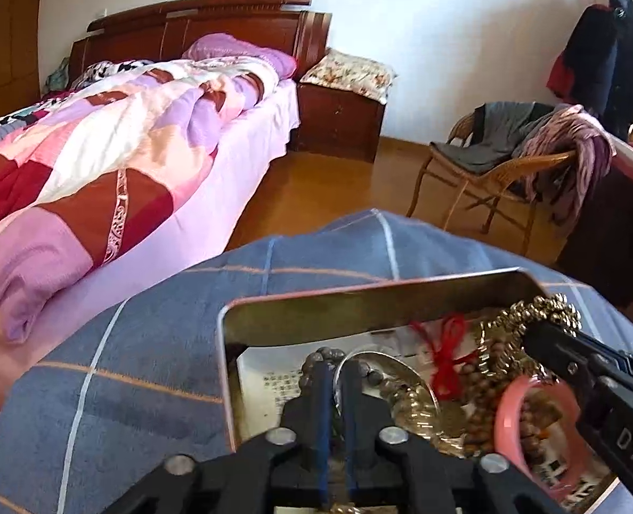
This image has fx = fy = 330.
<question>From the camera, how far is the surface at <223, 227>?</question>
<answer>36.2 inches</answer>
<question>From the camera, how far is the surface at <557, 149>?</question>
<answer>30.8 inches</answer>
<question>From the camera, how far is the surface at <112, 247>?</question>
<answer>15.6 inches</answer>
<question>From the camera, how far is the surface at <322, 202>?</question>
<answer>61.6 inches</answer>
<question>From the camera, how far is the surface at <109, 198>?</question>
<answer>15.9 inches</answer>
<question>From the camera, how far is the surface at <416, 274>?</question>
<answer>9.0 inches</answer>
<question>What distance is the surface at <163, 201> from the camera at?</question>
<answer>19.6 inches</answer>
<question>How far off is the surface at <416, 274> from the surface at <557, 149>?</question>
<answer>37.1 inches</answer>
